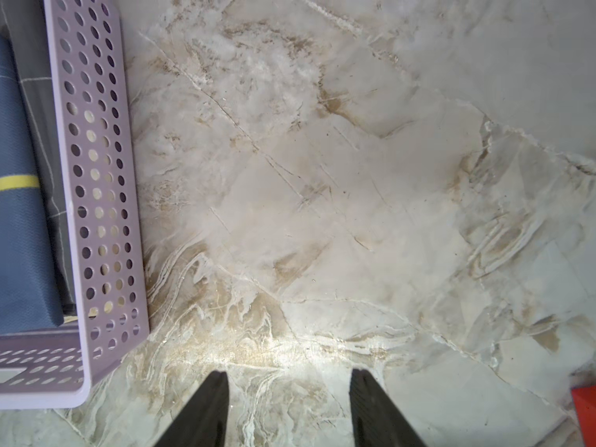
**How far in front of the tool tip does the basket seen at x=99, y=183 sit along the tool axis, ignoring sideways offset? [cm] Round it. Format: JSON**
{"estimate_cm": 15}

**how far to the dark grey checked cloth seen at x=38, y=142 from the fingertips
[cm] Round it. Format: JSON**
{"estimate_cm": 26}

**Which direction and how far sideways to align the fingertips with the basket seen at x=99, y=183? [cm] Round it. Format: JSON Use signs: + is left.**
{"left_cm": 16}

